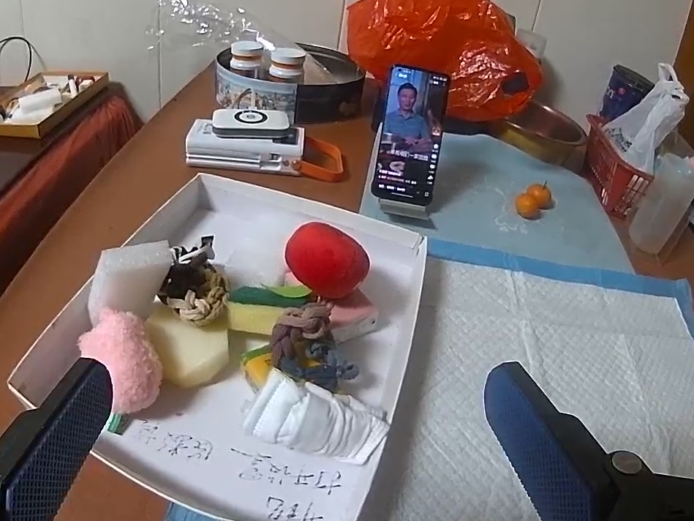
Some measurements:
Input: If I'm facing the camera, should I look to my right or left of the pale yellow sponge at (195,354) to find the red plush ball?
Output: Left
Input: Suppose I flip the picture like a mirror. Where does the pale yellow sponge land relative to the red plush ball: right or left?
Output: Right
